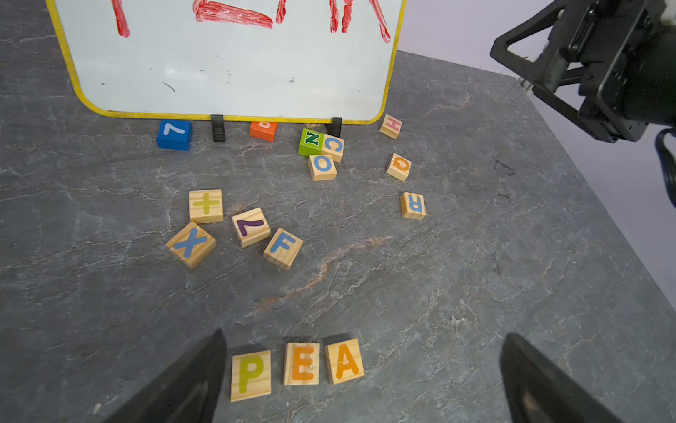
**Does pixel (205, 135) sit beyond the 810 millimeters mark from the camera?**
no

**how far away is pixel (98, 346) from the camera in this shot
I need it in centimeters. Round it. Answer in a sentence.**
Pixel (98, 346) has a depth from the camera of 23 centimeters.

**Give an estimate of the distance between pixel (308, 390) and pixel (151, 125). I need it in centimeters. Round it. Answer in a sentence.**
The vector from pixel (308, 390) to pixel (151, 125) has a length of 32 centimeters.

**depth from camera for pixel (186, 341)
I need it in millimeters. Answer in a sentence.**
Pixel (186, 341) lies at roughly 250 millimeters from the camera.

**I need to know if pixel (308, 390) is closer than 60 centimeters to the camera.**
yes

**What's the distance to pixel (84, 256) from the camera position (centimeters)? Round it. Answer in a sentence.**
Along the camera's viewing axis, pixel (84, 256) is 26 centimeters out.

